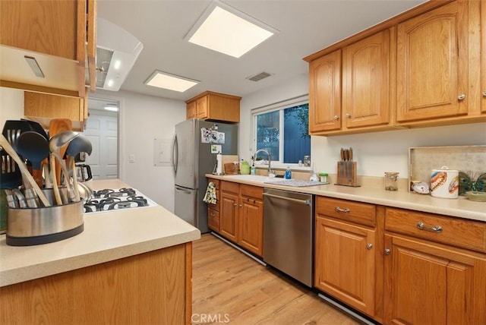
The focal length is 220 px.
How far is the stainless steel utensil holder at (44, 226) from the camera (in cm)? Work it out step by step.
Endpoints: (6, 228), (84, 220)
True size: about 22.2 cm
Size in pixels = sqrt((84 - 6)^2 + (228 - 220)^2) = 78 px
Depth = focal length * true size / size in pixels = 220 * 22.2 / 78 = 62.6 cm
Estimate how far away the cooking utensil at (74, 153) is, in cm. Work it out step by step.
Endpoints: (83, 135), (84, 204)
True size: about 23.2 cm
Size in pixels = sqrt((84 - 83)^2 + (204 - 135)^2) = 69 px
Depth = focal length * true size / size in pixels = 220 * 23.2 / 69 = 74.0 cm
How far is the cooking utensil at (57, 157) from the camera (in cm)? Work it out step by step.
Endpoints: (60, 132), (61, 204)
True size: about 21.9 cm
Size in pixels = sqrt((61 - 60)^2 + (204 - 132)^2) = 72 px
Depth = focal length * true size / size in pixels = 220 * 21.9 / 72 = 66.9 cm
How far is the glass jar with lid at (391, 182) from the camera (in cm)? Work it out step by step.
Endpoints: (391, 171), (391, 191)
True size: about 15.8 cm
Size in pixels = 191 - 171 = 20 px
Depth = focal length * true size / size in pixels = 220 * 15.8 / 20 = 173.8 cm
